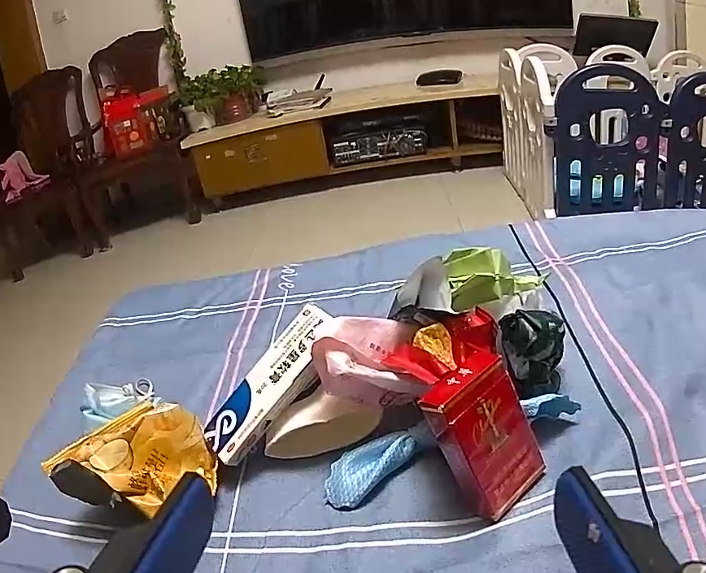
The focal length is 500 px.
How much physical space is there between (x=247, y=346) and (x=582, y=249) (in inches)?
15.53

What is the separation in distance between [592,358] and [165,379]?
408mm

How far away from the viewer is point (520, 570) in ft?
0.801

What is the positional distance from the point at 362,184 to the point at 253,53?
0.932 metres

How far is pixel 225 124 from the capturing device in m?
2.249

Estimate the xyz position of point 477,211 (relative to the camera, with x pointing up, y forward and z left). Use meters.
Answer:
(0.293, 1.876, -0.471)

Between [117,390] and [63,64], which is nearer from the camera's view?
[117,390]

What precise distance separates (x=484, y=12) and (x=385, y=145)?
0.915 metres

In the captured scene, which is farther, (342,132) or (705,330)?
(342,132)

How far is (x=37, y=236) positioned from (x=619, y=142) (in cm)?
303.7

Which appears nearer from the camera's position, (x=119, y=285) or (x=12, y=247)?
(x=119, y=285)

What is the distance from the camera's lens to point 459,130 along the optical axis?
2210 mm

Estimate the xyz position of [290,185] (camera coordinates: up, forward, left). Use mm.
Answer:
(502, 2449, 310)

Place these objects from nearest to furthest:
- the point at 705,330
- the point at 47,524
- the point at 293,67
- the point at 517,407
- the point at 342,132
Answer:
the point at 517,407, the point at 47,524, the point at 705,330, the point at 342,132, the point at 293,67

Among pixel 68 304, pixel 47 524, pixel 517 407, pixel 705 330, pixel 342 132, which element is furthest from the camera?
pixel 342 132

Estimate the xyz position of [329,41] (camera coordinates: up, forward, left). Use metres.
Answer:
(1.250, 2.343, 0.138)

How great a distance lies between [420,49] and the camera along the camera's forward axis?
2360 mm

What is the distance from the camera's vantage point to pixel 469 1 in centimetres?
220.1

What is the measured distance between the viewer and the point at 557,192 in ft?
4.704

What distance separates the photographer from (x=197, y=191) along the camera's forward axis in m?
2.365

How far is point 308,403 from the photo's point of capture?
13.77 inches

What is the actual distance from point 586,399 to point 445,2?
242.7 centimetres

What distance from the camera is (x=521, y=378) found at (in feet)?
1.166
